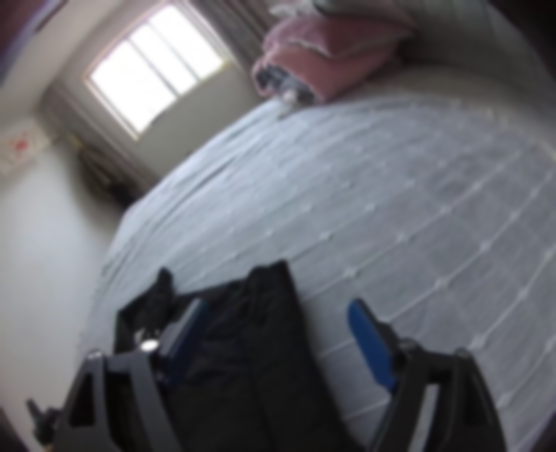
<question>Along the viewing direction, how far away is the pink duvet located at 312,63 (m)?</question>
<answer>Roughly 0.52 metres</answer>
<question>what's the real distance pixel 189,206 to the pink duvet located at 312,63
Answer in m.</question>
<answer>Roughly 0.63 metres</answer>
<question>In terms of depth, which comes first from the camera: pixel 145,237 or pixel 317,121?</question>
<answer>Pixel 317,121</answer>
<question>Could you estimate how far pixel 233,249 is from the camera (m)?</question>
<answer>Roughly 0.37 metres</answer>
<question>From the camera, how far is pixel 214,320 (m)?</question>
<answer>Roughly 0.26 metres</answer>
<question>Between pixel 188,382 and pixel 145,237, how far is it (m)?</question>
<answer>Roughly 0.67 metres</answer>
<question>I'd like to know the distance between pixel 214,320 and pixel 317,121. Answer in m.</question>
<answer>Roughly 0.56 metres</answer>
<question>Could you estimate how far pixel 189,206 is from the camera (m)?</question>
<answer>Roughly 0.63 metres</answer>
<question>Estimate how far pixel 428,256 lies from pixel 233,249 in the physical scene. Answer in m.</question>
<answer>Roughly 0.30 metres</answer>
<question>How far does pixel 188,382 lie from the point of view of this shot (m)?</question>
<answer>Roughly 0.21 metres</answer>
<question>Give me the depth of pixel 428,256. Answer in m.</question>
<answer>Roughly 0.18 metres</answer>
